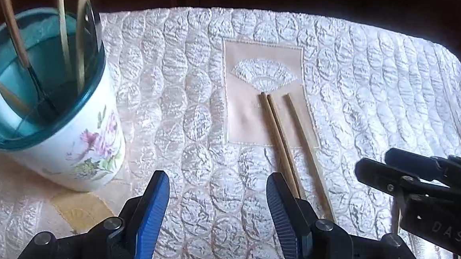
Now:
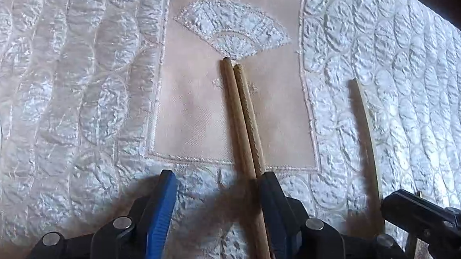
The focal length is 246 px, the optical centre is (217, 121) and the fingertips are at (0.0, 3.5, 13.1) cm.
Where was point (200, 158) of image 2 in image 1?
[253, 144]
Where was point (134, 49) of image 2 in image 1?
[209, 90]
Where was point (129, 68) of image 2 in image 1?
[208, 100]
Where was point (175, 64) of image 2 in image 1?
[234, 97]
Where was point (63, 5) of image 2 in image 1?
[158, 64]
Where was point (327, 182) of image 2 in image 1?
[326, 154]
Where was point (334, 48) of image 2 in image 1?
[325, 78]
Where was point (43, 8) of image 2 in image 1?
[143, 65]
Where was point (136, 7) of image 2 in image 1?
[206, 66]
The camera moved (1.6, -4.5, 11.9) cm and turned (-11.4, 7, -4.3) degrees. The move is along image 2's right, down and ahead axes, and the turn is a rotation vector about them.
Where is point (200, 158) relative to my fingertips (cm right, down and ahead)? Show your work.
In image 1: (253, 144)
Lens distortion: small
With the camera's turn undone = (253, 144) rotated by (11.4, -7, 4.3) degrees = (223, 96)
Shift in y = 96 - 158 = -62 px
Pixels from centre = 96 - 121 = -25 px
Depth = (focal length · move down - pixels from centre · move ahead) / shift = (246 · (-4.5) - (-25) · 11.9) / (-62) = (-1107 - (-297.5)) / (-62) = -809.5 / (-62) = 13.1 cm
Right of the camera = (x - centre x) · depth / focal length = (200 - 217) · 13.1 / 246 = -0.9 cm
Down from the camera = (y - centre y) · depth / focal length = (158 - 121) · 13.1 / 246 = 2.0 cm
From the fingertips = (right, down, depth) - fingertips = (-0.9, 2.0, 13.1) - (0.0, 3.5, 13.1) = (-0.9, -1.5, 0.0) cm
Between the fingers? maybe
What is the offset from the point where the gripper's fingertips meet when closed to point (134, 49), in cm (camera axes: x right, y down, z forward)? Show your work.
In image 1: (209, 90)
Lens distortion: too large to triangulate
Depth ≈ 14.7 cm
Right of the camera ≈ -5.3 cm
Down from the camera ≈ -4.6 cm
From the fingertips = (right, down, depth) - fingertips = (-5.3, -4.6, 14.7) - (0.0, 3.5, 13.1) = (-5.3, -8.1, 1.6) cm
Between the fingers? no
